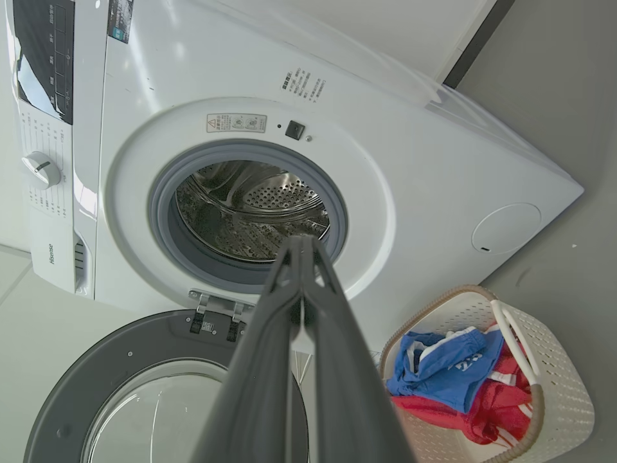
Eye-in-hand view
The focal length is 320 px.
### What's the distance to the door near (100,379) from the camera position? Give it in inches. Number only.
20.7

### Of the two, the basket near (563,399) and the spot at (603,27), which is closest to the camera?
basket near (563,399)

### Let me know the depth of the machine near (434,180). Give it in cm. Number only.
47.1

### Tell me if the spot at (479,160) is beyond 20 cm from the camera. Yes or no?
Yes

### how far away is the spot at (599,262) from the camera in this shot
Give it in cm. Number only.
47.8

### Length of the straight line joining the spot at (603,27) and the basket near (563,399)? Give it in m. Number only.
0.654

